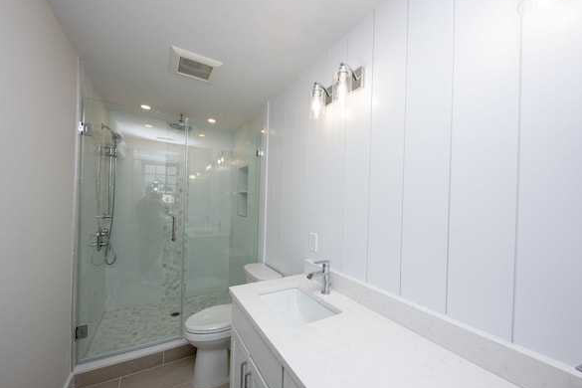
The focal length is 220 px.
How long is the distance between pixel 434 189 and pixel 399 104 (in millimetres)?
398

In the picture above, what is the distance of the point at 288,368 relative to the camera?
0.64 metres

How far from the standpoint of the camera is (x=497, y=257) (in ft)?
2.22

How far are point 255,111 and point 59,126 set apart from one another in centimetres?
158

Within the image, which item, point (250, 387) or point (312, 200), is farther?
point (312, 200)

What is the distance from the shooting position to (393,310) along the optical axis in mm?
918

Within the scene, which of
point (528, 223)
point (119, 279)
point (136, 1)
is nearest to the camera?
point (528, 223)

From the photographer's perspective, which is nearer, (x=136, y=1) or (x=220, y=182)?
(x=136, y=1)

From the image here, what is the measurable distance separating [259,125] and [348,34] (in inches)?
51.9

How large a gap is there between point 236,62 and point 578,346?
6.39ft

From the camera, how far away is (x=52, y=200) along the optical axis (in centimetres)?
118

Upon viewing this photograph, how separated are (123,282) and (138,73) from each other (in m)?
2.18

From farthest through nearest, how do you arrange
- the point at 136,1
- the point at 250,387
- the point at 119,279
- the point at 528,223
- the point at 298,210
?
the point at 119,279 → the point at 298,210 → the point at 136,1 → the point at 250,387 → the point at 528,223

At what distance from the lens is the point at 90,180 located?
1.78 meters

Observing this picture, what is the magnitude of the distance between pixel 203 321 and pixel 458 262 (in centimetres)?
167

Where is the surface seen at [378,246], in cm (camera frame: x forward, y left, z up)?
(102, -40, -24)

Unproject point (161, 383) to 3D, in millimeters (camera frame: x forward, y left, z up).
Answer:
(1558, 964, -1407)

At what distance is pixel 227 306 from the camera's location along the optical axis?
1.84 metres

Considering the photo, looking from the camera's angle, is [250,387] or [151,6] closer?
[250,387]

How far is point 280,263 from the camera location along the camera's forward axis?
6.17 ft

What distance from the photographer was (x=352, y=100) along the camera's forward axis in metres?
1.20

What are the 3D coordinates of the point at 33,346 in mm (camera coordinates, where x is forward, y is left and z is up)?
(1006, 1259, -745)

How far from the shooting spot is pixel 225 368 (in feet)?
5.25
